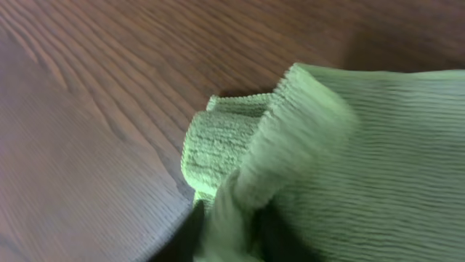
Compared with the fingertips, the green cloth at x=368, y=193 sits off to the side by 65 mm to the right.
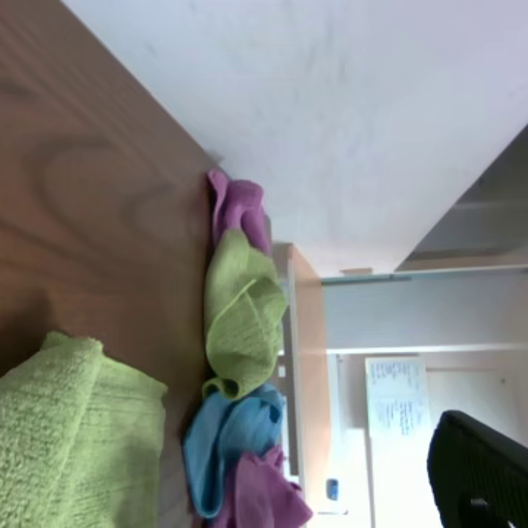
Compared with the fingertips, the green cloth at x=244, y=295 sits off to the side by 40 mm to the right.
